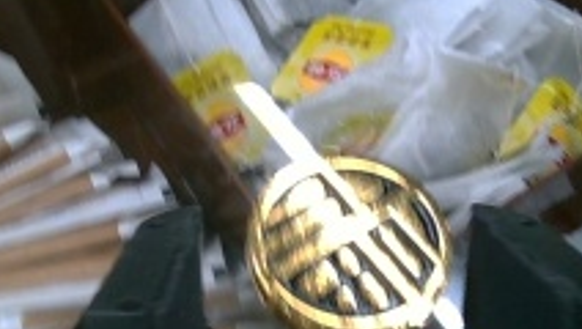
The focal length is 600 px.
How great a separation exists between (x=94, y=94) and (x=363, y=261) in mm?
134

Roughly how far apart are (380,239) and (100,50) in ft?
0.44

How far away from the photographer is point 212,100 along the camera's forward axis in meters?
0.17

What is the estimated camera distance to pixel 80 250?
135 millimetres

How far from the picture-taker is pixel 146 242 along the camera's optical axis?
8.7 cm

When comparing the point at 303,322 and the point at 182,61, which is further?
the point at 182,61

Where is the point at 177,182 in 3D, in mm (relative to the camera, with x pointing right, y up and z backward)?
(-31, -5, -160)

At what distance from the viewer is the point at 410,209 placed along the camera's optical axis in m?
0.10

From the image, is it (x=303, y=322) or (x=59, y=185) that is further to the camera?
(x=59, y=185)

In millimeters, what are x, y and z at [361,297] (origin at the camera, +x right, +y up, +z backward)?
(11, -20, -90)

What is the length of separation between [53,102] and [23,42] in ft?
0.08

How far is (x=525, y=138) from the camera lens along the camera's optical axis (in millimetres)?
169

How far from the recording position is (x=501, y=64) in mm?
171

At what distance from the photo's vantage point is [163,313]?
0.07 metres

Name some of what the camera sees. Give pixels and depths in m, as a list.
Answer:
- round gold emblem (347, 248): 0.095 m

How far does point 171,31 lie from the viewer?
0.598ft

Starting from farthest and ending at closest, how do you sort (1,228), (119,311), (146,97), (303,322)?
(146,97) → (1,228) → (303,322) → (119,311)
